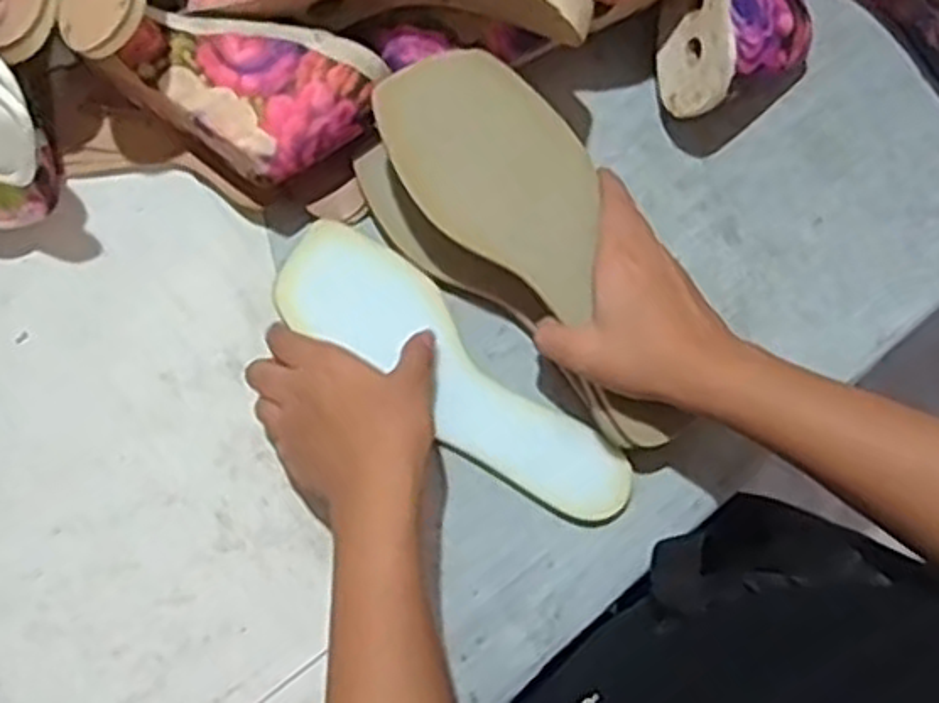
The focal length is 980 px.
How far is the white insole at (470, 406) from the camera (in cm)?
56.6
